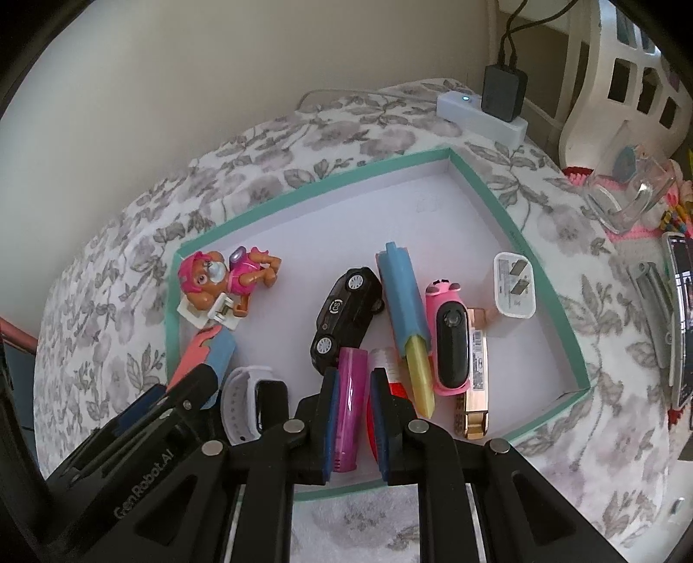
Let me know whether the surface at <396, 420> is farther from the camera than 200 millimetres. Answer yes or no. No
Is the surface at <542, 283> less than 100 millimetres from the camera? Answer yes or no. No
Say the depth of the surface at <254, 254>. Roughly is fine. Around 199 millimetres
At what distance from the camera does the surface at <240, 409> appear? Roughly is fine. Around 160 millimetres
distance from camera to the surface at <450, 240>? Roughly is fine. Around 202 millimetres
